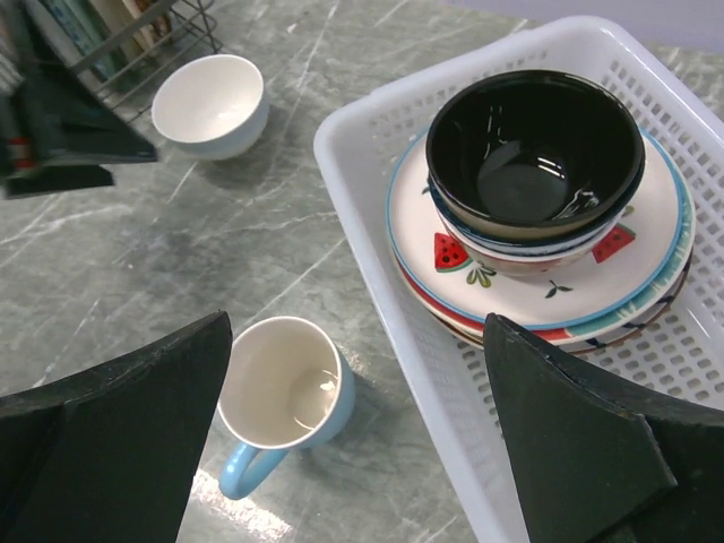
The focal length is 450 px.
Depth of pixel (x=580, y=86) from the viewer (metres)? I'd estimate 0.257 m.
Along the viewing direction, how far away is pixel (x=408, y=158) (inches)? Estimated at 14.5 in.
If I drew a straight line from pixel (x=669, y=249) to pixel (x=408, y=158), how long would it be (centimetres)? I'd say 19.8 cm.
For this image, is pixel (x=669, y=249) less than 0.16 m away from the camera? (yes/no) no
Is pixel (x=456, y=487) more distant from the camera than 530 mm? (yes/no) no
